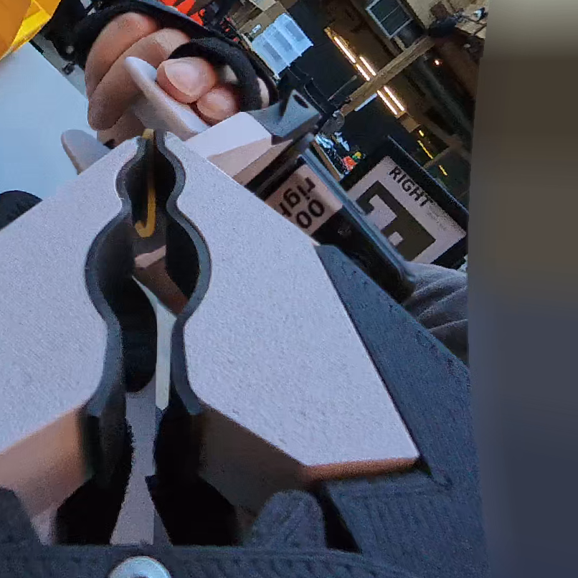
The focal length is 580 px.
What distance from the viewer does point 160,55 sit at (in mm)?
224

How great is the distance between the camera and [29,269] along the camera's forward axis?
0.085m

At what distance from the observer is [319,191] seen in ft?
0.958

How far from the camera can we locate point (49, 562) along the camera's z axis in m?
0.054

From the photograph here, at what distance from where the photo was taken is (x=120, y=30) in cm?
22.7

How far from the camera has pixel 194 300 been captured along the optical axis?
8.8 centimetres

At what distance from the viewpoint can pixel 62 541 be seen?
0.311 meters

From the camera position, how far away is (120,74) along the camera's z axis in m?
0.216
